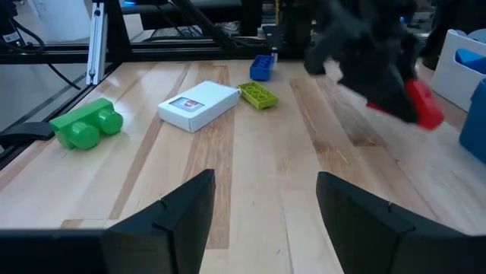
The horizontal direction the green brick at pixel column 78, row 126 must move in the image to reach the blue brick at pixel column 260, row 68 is right.
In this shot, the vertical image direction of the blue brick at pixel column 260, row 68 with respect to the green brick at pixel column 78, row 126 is up.
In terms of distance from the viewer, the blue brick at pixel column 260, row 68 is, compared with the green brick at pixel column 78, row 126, farther.
